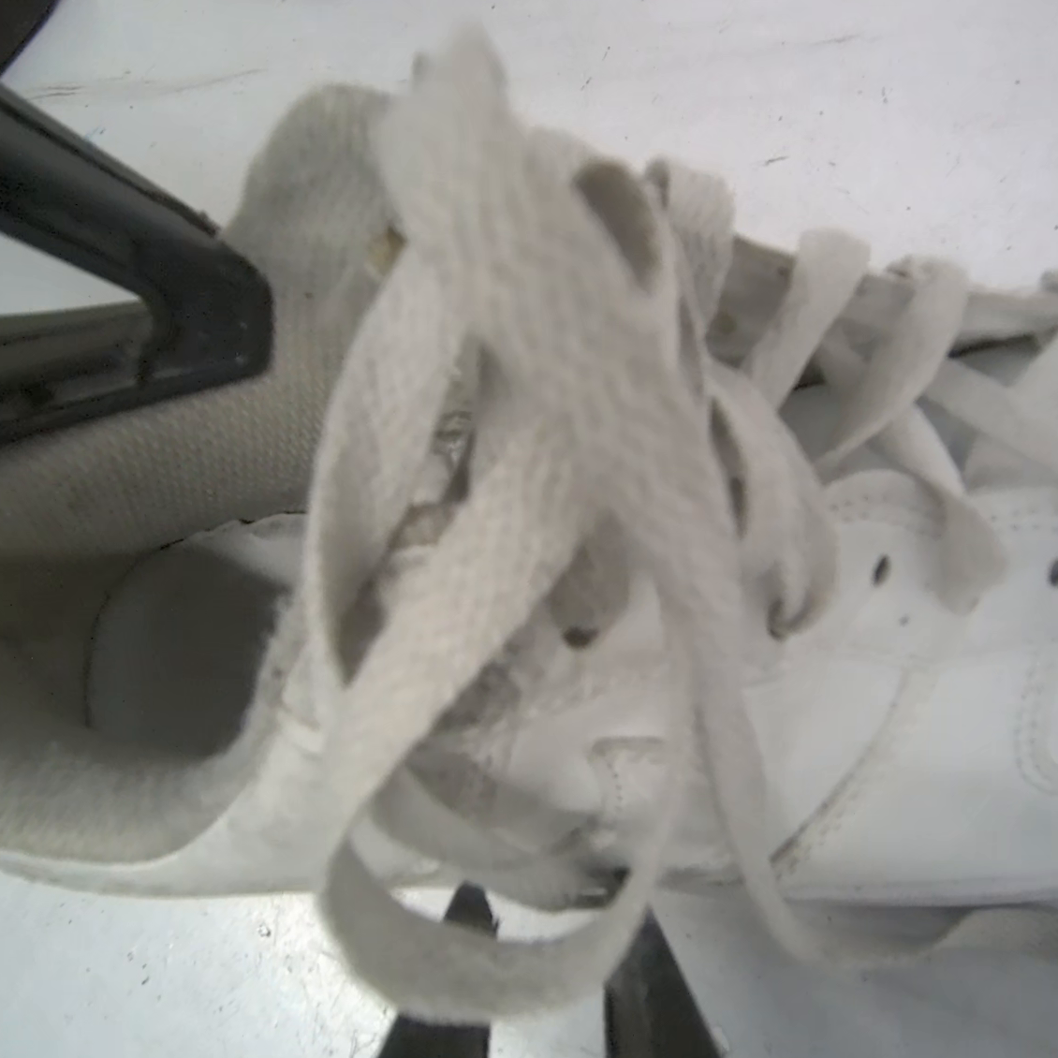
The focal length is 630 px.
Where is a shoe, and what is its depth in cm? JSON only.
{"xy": [806, 579], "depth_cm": 7.7}
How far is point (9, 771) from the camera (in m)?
0.086
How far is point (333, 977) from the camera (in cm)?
14.9
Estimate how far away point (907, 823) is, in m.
0.094
